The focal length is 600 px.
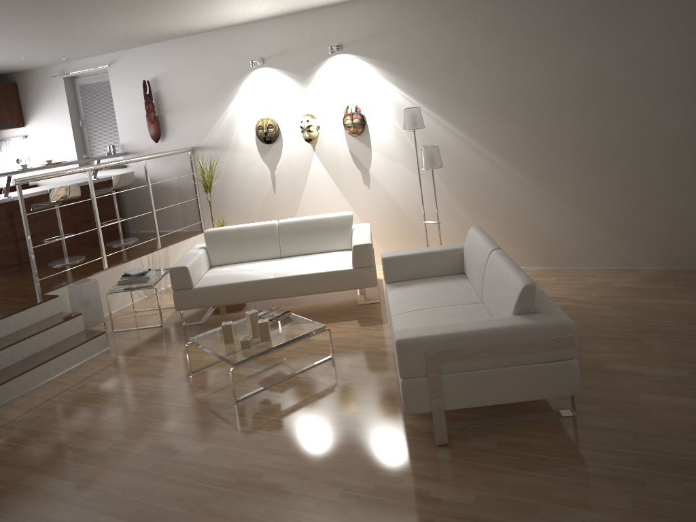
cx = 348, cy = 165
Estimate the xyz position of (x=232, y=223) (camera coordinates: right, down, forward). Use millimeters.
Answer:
(-1383, 690, 7144)

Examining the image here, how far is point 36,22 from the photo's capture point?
16.7ft

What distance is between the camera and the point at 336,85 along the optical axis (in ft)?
20.6

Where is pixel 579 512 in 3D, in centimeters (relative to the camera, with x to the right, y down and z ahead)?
(95, 142, 244)

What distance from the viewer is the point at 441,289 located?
417 centimetres

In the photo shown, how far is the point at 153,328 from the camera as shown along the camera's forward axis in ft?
17.6

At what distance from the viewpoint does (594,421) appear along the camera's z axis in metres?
3.06

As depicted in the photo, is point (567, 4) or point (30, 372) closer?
point (30, 372)

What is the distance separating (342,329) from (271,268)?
951mm

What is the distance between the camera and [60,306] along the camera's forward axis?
17.0 feet

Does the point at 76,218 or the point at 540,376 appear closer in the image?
the point at 540,376

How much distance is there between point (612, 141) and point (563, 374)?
2842 mm

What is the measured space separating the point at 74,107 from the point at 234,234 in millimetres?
3863

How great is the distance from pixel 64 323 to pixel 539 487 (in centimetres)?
395

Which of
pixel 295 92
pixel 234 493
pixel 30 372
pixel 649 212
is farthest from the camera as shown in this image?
pixel 295 92

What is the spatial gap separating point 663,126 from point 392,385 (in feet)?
10.5

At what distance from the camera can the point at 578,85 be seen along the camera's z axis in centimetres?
525

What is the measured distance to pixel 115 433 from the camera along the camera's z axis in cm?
357

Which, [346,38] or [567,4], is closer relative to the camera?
[567,4]

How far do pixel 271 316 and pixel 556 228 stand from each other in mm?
2783

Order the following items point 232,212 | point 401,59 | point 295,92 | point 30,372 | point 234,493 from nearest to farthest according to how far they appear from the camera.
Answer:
point 234,493
point 30,372
point 401,59
point 295,92
point 232,212

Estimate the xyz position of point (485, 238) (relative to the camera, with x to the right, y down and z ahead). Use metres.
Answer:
(0.94, 0.50, 4.07)

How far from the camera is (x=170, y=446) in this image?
3352 mm
